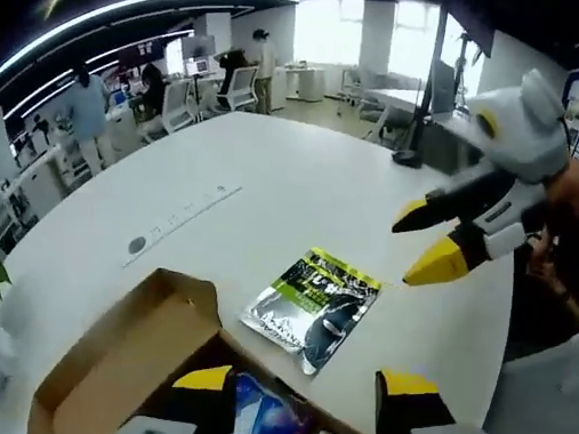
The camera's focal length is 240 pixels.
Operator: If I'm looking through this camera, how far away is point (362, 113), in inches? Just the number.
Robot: 91.5
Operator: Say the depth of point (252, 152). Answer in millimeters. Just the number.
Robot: 650
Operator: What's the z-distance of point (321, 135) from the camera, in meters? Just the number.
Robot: 0.757
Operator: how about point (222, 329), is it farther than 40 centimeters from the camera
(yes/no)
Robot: no
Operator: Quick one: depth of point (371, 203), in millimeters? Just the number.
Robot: 456
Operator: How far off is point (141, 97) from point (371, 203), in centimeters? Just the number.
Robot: 289.5
